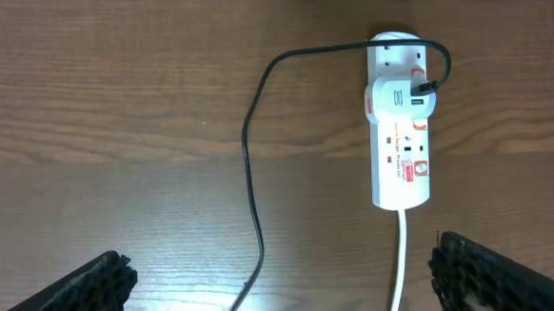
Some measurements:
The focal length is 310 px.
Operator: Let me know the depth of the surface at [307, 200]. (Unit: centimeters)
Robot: 38.1 centimeters
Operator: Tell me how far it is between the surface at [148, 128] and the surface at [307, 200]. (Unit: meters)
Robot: 0.209 meters
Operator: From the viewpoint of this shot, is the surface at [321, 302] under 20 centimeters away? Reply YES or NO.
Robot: NO
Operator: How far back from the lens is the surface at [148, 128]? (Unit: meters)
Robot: 0.361 meters
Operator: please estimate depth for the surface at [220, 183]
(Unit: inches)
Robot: 14.6 inches
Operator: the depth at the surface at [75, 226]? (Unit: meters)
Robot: 0.356 meters
